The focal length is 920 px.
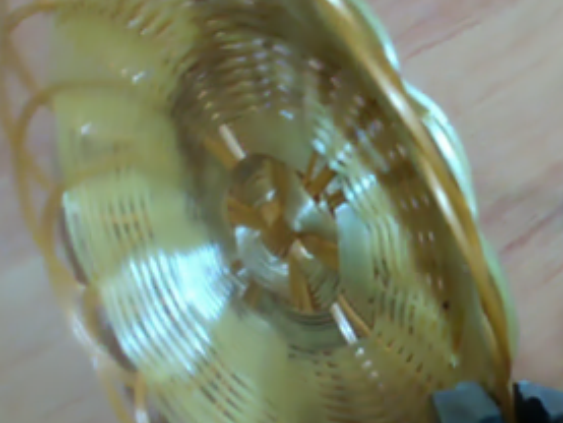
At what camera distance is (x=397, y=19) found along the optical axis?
1.311 ft

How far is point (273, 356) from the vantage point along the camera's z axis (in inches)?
10.15

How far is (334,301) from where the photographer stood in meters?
0.250

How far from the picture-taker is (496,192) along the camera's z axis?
396 mm

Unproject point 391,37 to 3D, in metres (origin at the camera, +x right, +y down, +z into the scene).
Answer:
(0.048, -0.076, 0.399)

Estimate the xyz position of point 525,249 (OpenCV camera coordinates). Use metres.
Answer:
(0.106, 0.016, 0.394)

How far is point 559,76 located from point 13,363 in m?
0.263

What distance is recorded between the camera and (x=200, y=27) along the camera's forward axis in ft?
0.782

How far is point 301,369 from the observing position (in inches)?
9.97

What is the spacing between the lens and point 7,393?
1.271ft

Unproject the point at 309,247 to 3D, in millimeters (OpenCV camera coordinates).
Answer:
(8, 10, 254)

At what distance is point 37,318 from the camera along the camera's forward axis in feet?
1.277

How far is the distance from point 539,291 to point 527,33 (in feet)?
0.373

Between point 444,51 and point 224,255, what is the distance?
17.9cm

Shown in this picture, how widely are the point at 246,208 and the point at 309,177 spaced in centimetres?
2.4

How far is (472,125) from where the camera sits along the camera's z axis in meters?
0.397
